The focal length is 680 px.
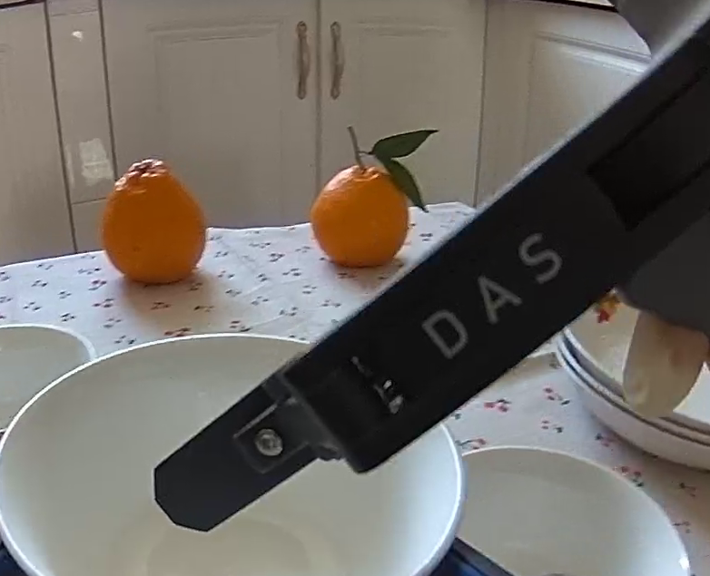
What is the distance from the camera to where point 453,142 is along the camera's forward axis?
1.379 metres

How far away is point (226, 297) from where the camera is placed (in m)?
0.491

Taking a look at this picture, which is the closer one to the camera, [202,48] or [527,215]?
[527,215]

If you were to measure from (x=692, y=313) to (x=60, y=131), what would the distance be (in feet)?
3.509

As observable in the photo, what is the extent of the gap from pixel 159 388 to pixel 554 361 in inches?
12.69

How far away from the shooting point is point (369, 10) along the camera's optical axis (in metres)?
1.181

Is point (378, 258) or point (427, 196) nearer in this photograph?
point (378, 258)

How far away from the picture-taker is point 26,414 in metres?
0.143

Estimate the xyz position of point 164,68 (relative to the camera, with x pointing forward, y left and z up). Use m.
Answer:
(1.060, 0.302, 0.374)

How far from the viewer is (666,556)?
223mm

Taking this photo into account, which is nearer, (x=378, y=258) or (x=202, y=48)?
(x=378, y=258)

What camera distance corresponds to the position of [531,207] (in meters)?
0.084

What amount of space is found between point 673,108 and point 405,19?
1.238 meters

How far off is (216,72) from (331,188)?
67.4 cm

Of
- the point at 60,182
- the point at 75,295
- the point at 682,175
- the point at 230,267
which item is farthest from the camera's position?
the point at 60,182

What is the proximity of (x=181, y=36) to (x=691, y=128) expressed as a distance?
1094 millimetres

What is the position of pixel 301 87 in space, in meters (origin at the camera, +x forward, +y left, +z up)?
(1.188, 0.086, 0.364)

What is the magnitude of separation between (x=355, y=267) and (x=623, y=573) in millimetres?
355

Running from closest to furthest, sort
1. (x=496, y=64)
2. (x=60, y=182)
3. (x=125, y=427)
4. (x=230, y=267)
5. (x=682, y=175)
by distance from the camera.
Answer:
1. (x=682, y=175)
2. (x=125, y=427)
3. (x=230, y=267)
4. (x=60, y=182)
5. (x=496, y=64)

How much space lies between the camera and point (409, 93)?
128.9 cm

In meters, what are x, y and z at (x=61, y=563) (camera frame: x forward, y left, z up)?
(0.128, 0.063, -0.059)

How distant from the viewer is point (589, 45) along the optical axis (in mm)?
1072

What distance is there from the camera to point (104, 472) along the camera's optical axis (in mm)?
158
